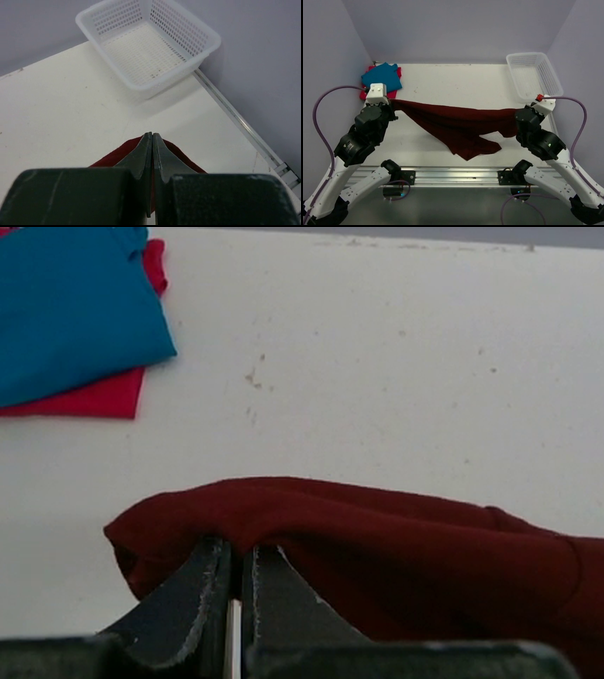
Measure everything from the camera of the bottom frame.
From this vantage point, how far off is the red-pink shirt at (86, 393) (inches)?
about 21.0 inches
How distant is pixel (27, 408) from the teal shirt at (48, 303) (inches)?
about 4.2 inches
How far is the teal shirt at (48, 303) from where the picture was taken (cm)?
about 52.6 centimeters
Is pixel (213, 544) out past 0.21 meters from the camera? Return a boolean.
false
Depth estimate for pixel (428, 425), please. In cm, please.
about 57.1 centimeters
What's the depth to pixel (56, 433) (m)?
about 0.527 meters
